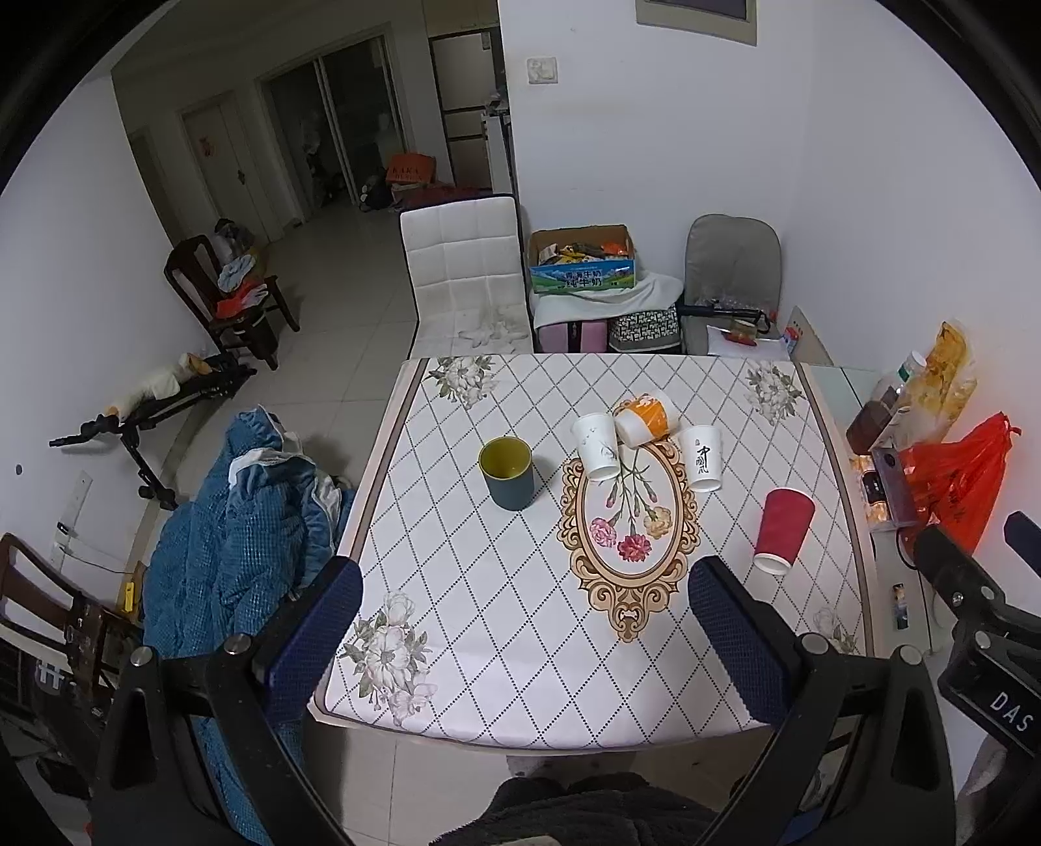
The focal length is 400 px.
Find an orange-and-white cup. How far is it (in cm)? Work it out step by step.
Position in the image: (645, 418)
Endpoints: (639, 396), (655, 440)
Span in the image = √((655 − 639)² + (440 − 396)²) = 47 px
Actual span ≈ 7.4 cm
Depth = focal length × actual span / span in the image = 400 × 7.4 / 47 = 63.0 cm
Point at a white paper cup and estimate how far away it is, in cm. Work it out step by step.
Position in the image: (594, 433)
Endpoints: (578, 451), (617, 443)
Span in the image = √((617 − 578)² + (451 − 443)²) = 40 px
Actual span ≈ 6.1 cm
Depth = focal length × actual span / span in the image = 400 × 6.1 / 40 = 61.0 cm
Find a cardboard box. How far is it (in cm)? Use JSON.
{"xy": [616, 271], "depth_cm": 114.8}
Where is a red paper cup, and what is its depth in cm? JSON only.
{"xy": [789, 509], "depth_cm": 47.1}
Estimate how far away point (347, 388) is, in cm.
186.9
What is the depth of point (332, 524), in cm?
102.6
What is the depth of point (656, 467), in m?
0.623
